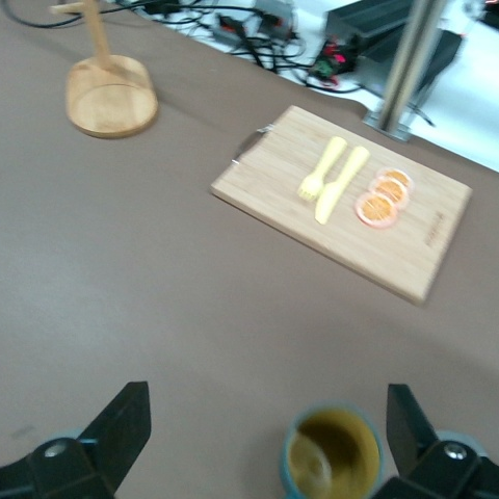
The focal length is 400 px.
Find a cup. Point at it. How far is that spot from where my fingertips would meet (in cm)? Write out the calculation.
Where the fingertips would meet: pixel (268, 406), depth ≈ 16.4 cm
Cup: pixel (333, 449), depth ≈ 37.0 cm
Forward = object depth − fingertip depth = 37.0 − 16.4 = 20.6 cm
Right of the fingertips ≈ 4.7 cm
Down from the fingertips ≈ 11.8 cm
Total distance = √(forward² + right² + down²) = √(20.6² + 4.7² + 11.8²) = 24.2 cm
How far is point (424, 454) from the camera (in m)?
0.108
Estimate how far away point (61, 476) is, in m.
0.091
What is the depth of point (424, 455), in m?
0.106
